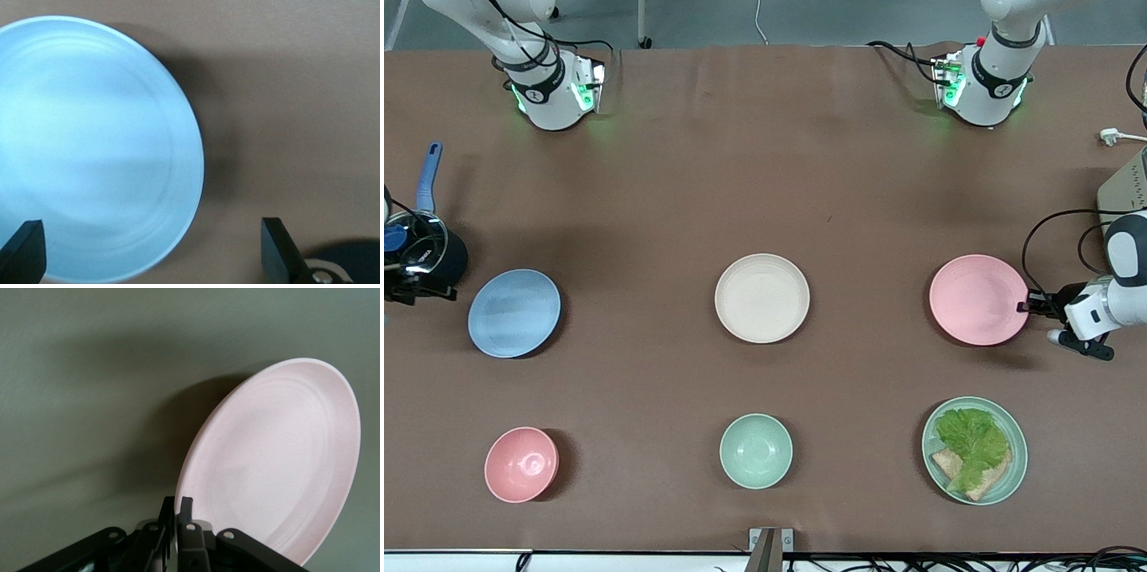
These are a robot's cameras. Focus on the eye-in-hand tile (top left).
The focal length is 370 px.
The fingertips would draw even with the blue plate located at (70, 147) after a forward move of 11.8 centimetres.
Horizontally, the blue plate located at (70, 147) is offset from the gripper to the left.
